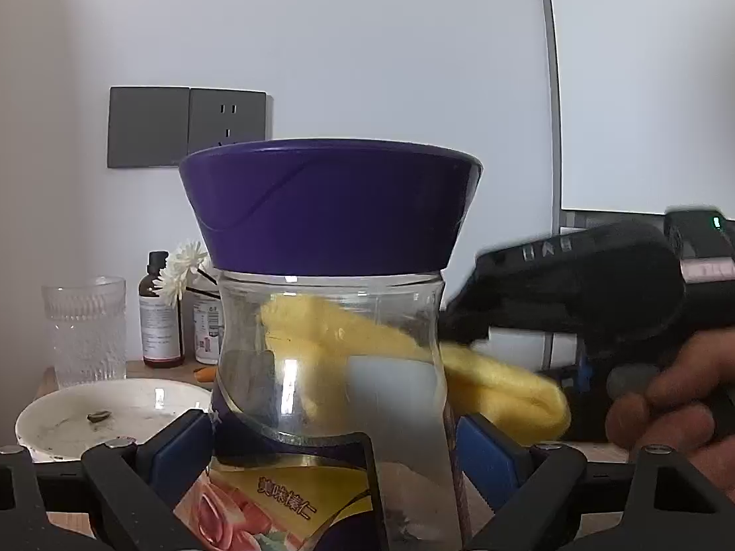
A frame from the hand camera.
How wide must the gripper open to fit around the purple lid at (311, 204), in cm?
3.5 cm
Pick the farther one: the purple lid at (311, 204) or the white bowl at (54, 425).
the white bowl
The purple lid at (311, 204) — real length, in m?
0.078 m
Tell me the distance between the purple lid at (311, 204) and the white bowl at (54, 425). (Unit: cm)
27.4 cm
